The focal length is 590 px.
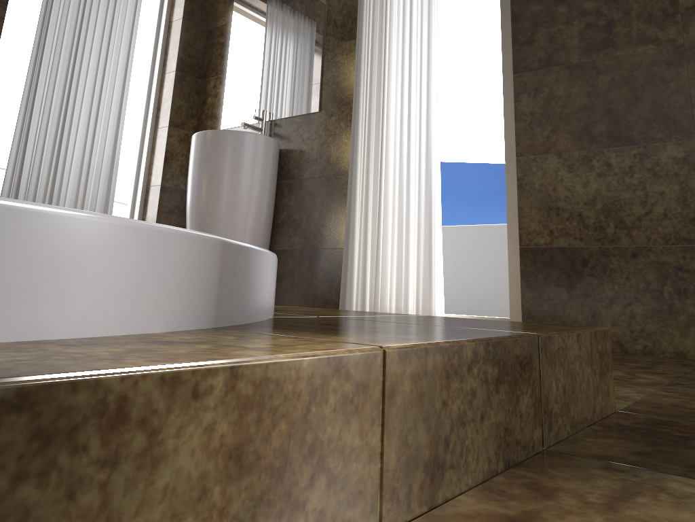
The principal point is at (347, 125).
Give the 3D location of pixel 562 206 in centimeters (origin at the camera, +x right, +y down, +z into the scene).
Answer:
(81, 30, 223)

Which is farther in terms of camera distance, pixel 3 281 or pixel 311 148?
pixel 311 148

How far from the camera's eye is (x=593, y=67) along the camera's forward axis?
7.48ft

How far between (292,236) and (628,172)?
161cm

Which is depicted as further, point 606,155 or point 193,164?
point 193,164

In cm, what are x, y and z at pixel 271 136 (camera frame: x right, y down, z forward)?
(-43, 6, 327)

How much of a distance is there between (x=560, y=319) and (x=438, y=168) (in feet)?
2.51

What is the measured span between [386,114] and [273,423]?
245cm

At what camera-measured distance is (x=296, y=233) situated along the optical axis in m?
2.99

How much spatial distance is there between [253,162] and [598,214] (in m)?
1.57

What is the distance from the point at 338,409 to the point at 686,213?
1.96 m

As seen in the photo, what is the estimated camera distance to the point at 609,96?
2221 mm

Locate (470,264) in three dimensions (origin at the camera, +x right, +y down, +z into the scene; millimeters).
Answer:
(1072, 1207, 5106)

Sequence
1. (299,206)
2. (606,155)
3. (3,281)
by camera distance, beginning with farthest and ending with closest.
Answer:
(299,206) → (606,155) → (3,281)

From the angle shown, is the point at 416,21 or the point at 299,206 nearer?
the point at 416,21

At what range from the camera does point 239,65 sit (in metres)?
3.58

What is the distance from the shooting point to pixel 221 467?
31cm

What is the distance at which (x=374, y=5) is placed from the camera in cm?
299

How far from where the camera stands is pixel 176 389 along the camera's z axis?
0.96ft

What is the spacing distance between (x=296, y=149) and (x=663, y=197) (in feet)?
5.75

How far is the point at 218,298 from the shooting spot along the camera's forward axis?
1.86ft

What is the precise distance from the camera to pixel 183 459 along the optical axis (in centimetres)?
29

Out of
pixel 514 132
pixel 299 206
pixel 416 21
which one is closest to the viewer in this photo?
pixel 514 132
